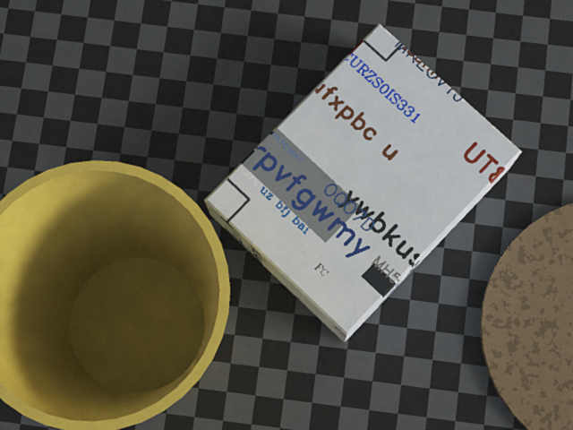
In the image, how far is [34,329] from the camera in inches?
15.46

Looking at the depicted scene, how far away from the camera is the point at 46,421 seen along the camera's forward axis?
0.34m

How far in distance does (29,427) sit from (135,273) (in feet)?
0.22

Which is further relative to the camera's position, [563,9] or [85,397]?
[563,9]

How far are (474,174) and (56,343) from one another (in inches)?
6.08

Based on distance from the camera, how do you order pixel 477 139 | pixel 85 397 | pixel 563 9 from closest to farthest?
pixel 85 397 → pixel 477 139 → pixel 563 9

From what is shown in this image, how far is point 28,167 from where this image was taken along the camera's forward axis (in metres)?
0.45

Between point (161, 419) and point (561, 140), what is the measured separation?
0.584ft

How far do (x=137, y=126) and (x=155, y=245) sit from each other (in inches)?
2.17

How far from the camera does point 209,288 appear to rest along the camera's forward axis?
381mm

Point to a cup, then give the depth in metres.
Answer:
[106, 296], 0.431 metres

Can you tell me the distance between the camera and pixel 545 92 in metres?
0.45

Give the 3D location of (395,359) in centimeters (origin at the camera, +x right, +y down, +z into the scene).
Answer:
(3.9, 5.2, 42.9)

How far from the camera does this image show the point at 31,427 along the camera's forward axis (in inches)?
16.79

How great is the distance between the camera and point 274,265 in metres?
0.41

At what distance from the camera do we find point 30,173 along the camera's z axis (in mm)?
444

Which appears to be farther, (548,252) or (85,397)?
(548,252)

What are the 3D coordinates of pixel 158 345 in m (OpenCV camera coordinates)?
(-0.045, 0.046, 0.427)
